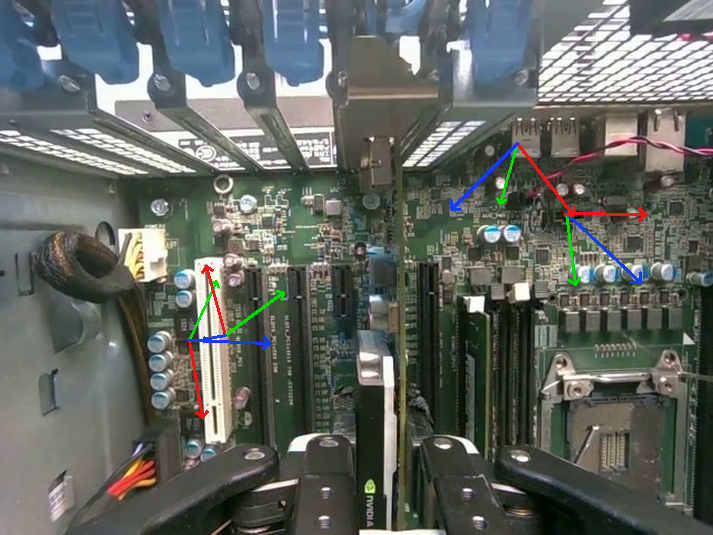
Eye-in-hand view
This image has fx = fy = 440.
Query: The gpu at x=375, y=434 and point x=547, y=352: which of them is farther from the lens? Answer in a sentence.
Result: In this photo, of the gpu at x=375, y=434 and point x=547, y=352, the more distant one is point x=547, y=352.
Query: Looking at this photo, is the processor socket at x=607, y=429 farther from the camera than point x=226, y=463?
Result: yep
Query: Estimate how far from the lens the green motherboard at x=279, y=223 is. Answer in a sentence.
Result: From the look of it, the green motherboard at x=279, y=223 is 0.209 m from the camera.
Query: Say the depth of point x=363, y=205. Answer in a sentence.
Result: From the look of it, point x=363, y=205 is 0.210 m from the camera.
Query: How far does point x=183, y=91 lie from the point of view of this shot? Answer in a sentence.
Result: The distance between the lens and point x=183, y=91 is 0.099 m.
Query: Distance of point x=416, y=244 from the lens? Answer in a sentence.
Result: Along the camera's viewing axis, point x=416, y=244 is 0.212 m out.
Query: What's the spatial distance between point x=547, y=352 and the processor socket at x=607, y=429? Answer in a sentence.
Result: The real-world distance between point x=547, y=352 and the processor socket at x=607, y=429 is approximately 0.051 m.
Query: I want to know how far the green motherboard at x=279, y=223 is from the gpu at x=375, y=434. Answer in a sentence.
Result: In the real scene, the green motherboard at x=279, y=223 and the gpu at x=375, y=434 are separated by 0.113 m, point to point.
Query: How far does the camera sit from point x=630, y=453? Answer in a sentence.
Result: Along the camera's viewing axis, point x=630, y=453 is 0.222 m out.
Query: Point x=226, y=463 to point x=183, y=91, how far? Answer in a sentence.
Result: As the crow flies, point x=226, y=463 to point x=183, y=91 is 0.083 m.
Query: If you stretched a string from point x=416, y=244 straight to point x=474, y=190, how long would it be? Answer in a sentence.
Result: From point x=416, y=244 to point x=474, y=190 it is 0.038 m.
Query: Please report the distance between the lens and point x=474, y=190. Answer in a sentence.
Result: From the viewpoint of this photo, point x=474, y=190 is 0.210 m away.
